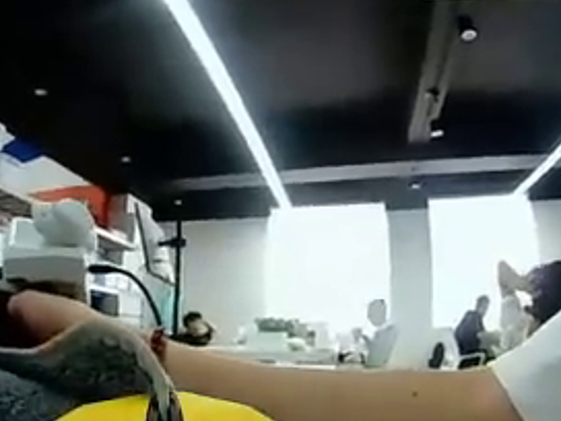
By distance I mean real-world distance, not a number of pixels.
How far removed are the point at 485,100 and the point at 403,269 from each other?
259.9 centimetres

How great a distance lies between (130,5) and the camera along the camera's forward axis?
2677 mm

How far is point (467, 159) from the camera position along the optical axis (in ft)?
16.60

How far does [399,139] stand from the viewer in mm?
4890

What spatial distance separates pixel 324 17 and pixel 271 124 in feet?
5.45

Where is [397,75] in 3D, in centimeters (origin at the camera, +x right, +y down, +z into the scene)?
(110.1, -117.3, 371.3)

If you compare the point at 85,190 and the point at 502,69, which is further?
the point at 85,190

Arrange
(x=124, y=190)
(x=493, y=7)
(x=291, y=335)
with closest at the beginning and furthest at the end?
1. (x=493, y=7)
2. (x=291, y=335)
3. (x=124, y=190)

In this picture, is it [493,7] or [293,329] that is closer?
[493,7]

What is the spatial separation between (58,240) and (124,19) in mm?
3017

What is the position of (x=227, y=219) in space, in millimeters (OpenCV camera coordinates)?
(-733, 128, 6061)

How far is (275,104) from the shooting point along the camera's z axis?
4163 millimetres

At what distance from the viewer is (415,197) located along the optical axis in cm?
600.6

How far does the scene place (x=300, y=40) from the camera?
3279 millimetres

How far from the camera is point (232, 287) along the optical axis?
5731 millimetres

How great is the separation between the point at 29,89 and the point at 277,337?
315.2cm

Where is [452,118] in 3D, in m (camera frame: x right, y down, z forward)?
(1.897, -0.935, 4.363)

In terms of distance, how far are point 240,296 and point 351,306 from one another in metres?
1.49

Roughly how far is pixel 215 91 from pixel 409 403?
12.503 feet

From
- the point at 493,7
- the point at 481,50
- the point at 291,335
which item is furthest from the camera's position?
the point at 291,335

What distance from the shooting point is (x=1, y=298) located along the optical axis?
0.837 ft

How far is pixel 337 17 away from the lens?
9.886 feet
